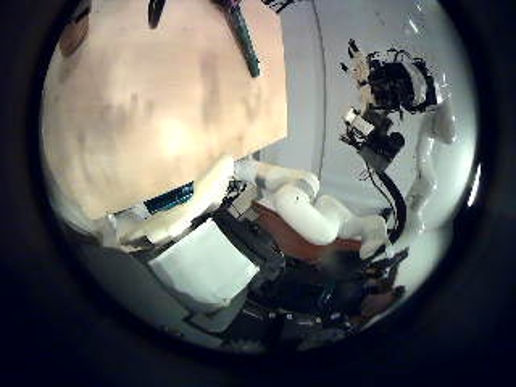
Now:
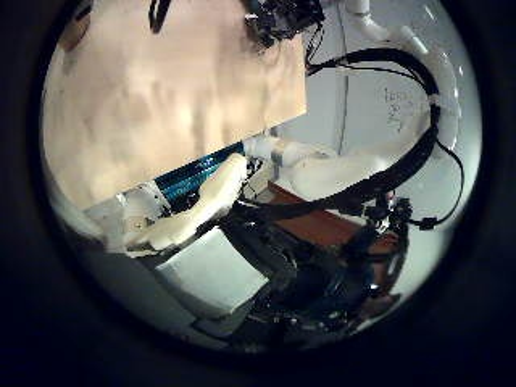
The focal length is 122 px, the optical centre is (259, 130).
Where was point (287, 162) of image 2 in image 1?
[270, 186]
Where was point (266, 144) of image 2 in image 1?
[250, 168]
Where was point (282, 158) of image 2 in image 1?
[265, 182]
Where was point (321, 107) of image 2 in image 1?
[302, 128]
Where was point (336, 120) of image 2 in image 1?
[316, 140]
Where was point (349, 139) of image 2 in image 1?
[329, 157]
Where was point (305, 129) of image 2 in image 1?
[287, 149]
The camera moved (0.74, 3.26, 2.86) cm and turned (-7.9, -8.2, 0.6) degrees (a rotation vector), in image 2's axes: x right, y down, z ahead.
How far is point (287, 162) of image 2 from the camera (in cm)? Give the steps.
Match in image 1: (270, 186)
Lens distortion: small
Without the rotation = (270, 186) rotated by (7.9, 8.2, -0.6) degrees = (287, 168)
Disparity in y = 168 - 162 = 6 px, too small to triangulate
Estimated depth ≈ 35.2 cm
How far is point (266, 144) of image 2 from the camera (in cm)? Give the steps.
Match in image 1: (250, 168)
Lens distortion: small
Without the rotation = (250, 168) rotated by (7.9, 8.2, -0.6) degrees = (268, 150)
Disparity in y = 150 - 144 = 6 px, too small to triangulate
Estimated depth ≈ 42.4 cm
